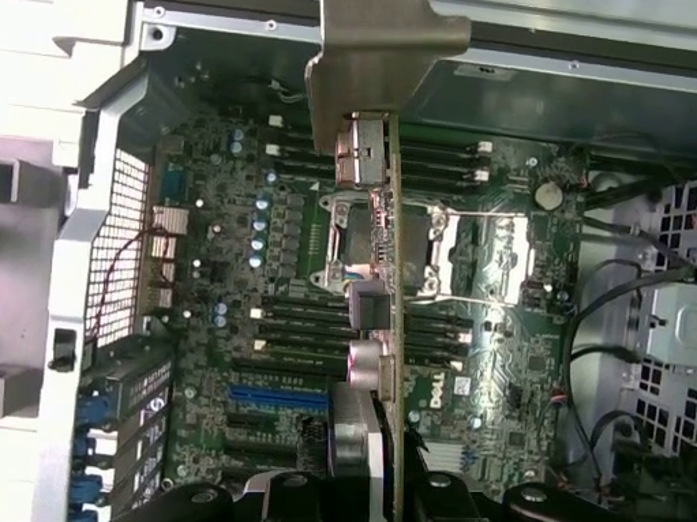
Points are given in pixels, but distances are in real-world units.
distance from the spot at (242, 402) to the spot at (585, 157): 12 inches
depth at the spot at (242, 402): 15 inches
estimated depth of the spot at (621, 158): 16 inches
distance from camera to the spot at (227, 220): 15 inches
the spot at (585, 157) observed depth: 16 inches
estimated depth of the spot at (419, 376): 15 inches
